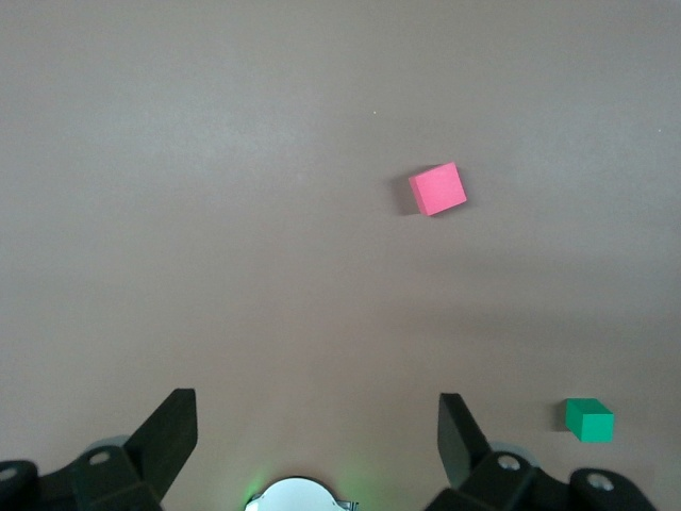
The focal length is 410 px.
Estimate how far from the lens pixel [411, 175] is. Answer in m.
Close to 0.640 metres.
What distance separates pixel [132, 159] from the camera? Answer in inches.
Its depth is about 25.2 inches.
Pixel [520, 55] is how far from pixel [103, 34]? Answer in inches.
Approximately 24.5 inches.
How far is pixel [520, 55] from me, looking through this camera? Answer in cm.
Pixel [520, 55] sits about 60.7 centimetres away.
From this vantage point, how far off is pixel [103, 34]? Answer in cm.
Looks like 61.0 centimetres.
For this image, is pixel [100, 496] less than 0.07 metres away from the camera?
no
